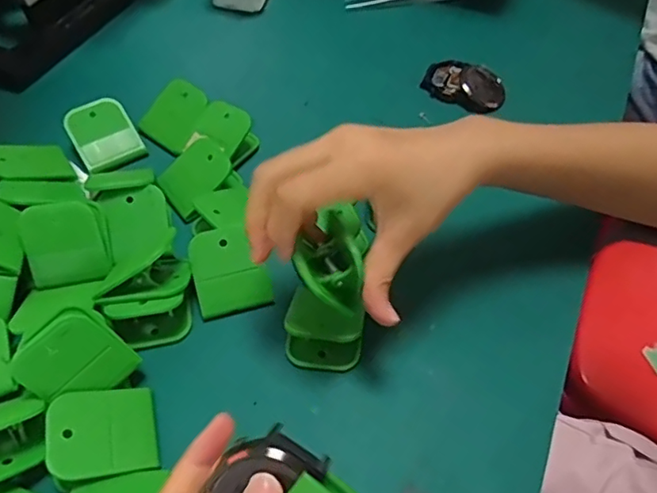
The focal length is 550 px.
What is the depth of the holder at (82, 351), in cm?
30.9
